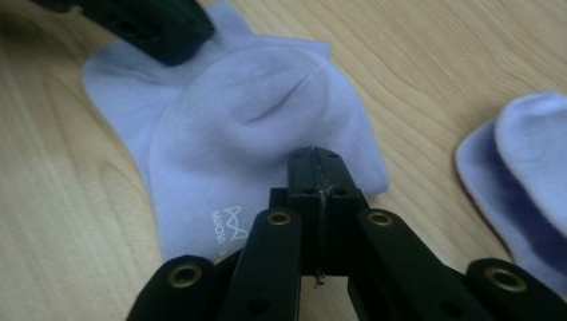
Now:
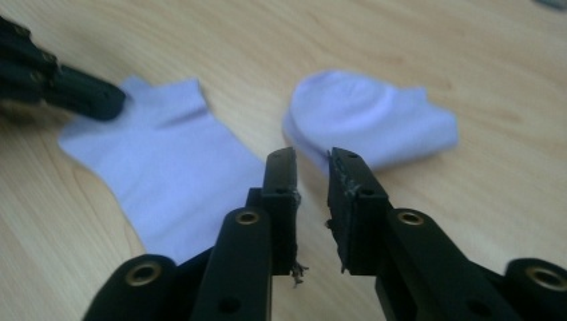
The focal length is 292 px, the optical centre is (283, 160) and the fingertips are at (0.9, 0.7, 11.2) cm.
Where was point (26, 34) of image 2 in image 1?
out of view
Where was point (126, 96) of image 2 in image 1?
[213, 35]
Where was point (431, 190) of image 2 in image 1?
out of view
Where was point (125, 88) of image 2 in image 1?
[214, 21]
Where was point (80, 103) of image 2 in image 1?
[141, 27]
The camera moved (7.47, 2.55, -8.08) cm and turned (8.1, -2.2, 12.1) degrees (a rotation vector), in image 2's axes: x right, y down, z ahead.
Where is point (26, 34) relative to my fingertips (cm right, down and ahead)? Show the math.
Match in image 1: out of view, so can't triangulate
Estimated depth ≈ 17.9 cm
Right of the camera ≈ -15.9 cm
Down from the camera ≈ -7.8 cm
Offset = (right, down, depth) - fingertips = (-15.9, -7.8, 17.9) - (0.9, 0.7, 11.2) = (-16.8, -8.5, 6.7) cm
Is that point where the fingertips would close? no
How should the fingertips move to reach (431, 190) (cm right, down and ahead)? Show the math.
Match in image 1: out of view, so can't triangulate
Estimated depth ≈ 17.8 cm
Right of the camera = (x - centre x) × depth / focal length = (431 - 283) × 17.8 / 292 = 9.0 cm
Down from the camera = (y - centre y) × depth / focal length = (190 - 160) × 17.8 / 292 = 1.8 cm
Offset = (right, down, depth) - fingertips = (9.0, 1.8, 17.8) - (0.9, 0.7, 11.2) = (8.1, 1.1, 6.6) cm
Is that point where the fingertips would close? no
